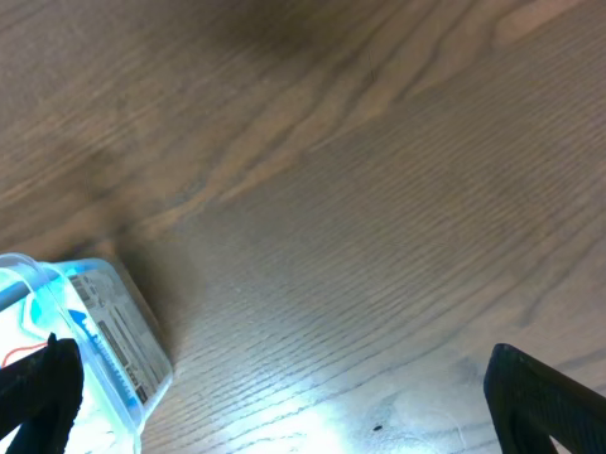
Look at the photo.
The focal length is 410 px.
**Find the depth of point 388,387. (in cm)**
I'd estimate 29.7 centimetres.

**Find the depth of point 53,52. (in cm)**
I'd estimate 29.4 centimetres.

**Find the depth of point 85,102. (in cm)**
I'd estimate 29.5 centimetres.

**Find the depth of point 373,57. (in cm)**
I'd estimate 29.0 centimetres.

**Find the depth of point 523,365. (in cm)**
I'd estimate 8.4 centimetres.

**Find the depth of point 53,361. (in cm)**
I'd estimate 8.2 centimetres.

